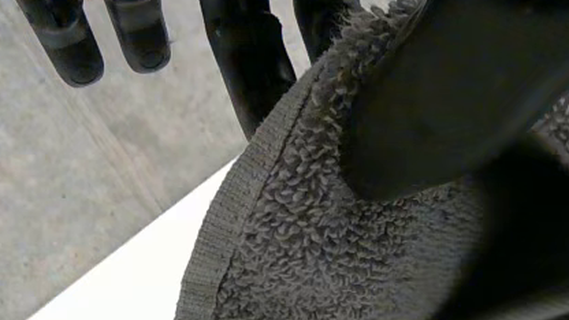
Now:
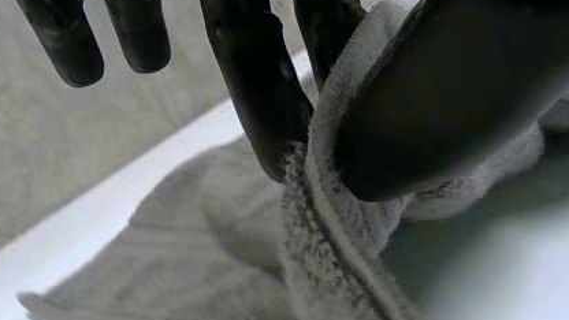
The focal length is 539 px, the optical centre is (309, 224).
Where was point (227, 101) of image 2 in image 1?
[205, 184]
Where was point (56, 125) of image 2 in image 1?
[28, 227]
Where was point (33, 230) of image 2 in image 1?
out of view
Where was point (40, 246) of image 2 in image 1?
out of view
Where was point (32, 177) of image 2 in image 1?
[5, 282]
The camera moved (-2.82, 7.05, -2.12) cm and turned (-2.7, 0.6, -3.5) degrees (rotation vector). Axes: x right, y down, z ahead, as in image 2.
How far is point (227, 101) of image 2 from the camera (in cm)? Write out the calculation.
Same point in image 1: (205, 184)
Lens distortion: small
Without the rotation = (205, 184) rotated by (2.7, -0.6, 3.5) degrees = (202, 152)
Disparity in y = 152 - 101 = 51 px
Pixels from centre = 152 - 224 = -72 px
Depth = (focal length × move down - pixels from centre × move ahead) / disparity = (539 × 7.05 - (-72) × (-2.12)) / 51 = (3799.95 - 152.64) / 51 = 3647.31 / 51 = 71.5 cm
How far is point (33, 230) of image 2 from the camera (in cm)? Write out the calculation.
Same point in image 1: out of view, so can't triangulate
Depth ≈ 60.6 cm
